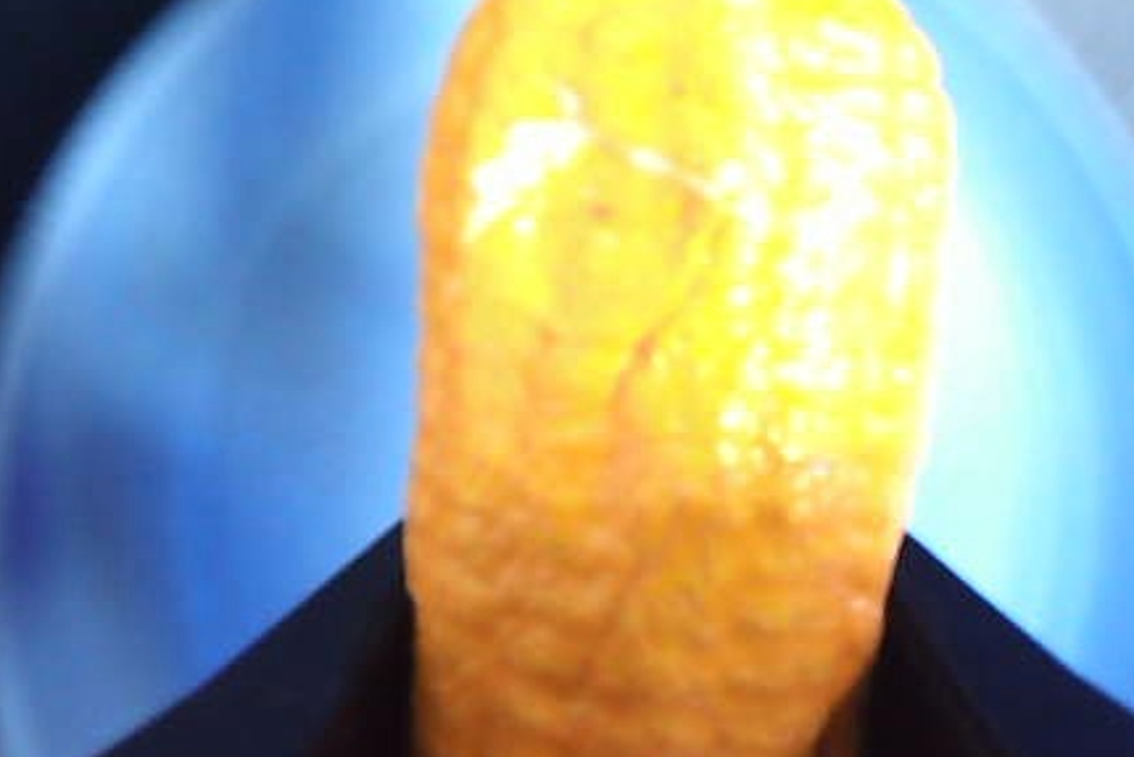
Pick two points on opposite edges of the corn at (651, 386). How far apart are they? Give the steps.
Physical size ≈ 3.8 cm
Endpoints: (420, 375), (925, 399)
Size in the image = √((925 - 420)² + (399 - 375)²) = 506 px
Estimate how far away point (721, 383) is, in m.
0.081
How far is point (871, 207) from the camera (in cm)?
8.7
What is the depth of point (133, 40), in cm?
25.2
